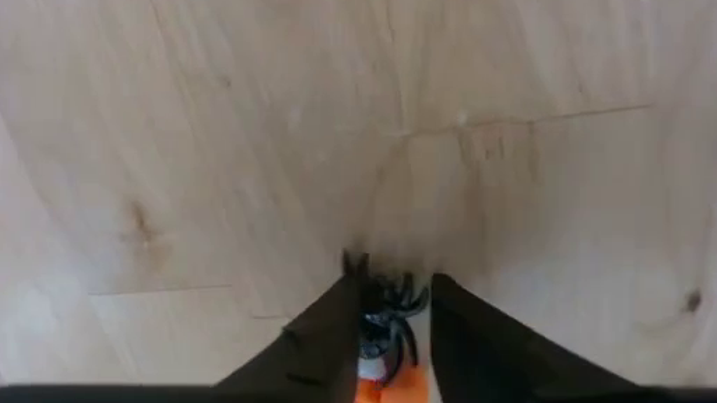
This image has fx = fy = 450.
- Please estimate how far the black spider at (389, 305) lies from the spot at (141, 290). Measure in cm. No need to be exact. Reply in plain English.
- Measured in 3D, the distance from the black spider at (389, 305) to the spot at (141, 290) is 6 cm.
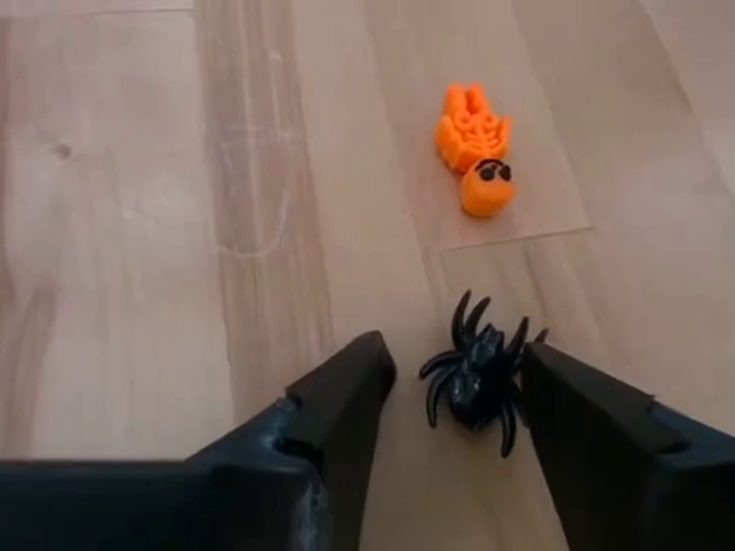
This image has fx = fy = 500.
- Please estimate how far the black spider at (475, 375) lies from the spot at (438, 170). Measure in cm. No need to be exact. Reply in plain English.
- Measured in 3D, the distance from the black spider at (475, 375) to the spot at (438, 170) is 5 cm.
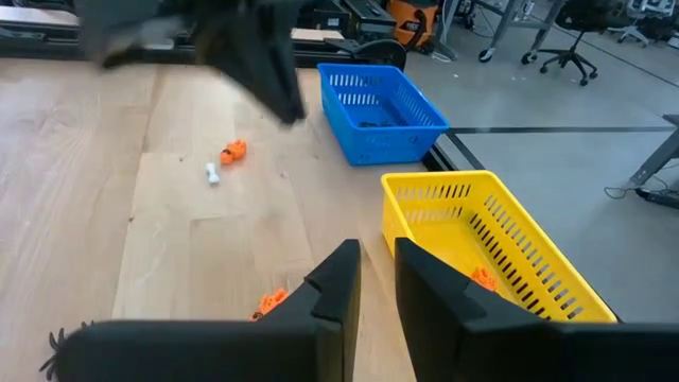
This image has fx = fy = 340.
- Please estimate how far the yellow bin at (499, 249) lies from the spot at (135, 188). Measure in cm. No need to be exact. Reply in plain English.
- Measured in 3D, the distance from the yellow bin at (499, 249) to the spot at (135, 188) is 33 cm.
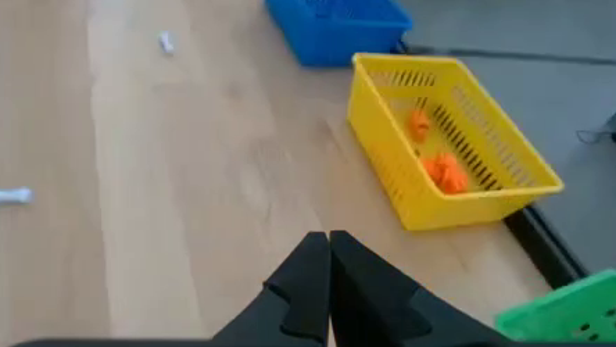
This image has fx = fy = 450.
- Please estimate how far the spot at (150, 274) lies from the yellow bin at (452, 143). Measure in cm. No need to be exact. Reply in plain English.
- Measured in 3D, the distance from the spot at (150, 274) to the yellow bin at (452, 143) is 29 cm.
